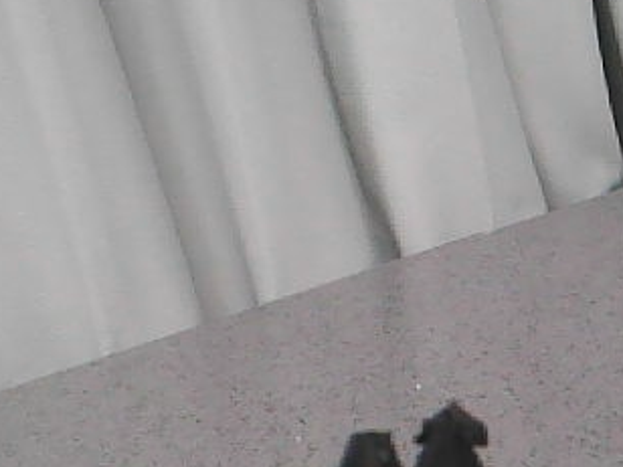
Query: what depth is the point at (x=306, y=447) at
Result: 49.7 centimetres
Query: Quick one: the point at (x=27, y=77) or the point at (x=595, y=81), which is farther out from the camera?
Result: the point at (x=595, y=81)
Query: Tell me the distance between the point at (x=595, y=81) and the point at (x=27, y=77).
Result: 44.5 centimetres
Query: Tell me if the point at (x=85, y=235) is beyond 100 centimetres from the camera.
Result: no
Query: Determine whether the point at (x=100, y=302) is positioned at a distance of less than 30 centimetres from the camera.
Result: no
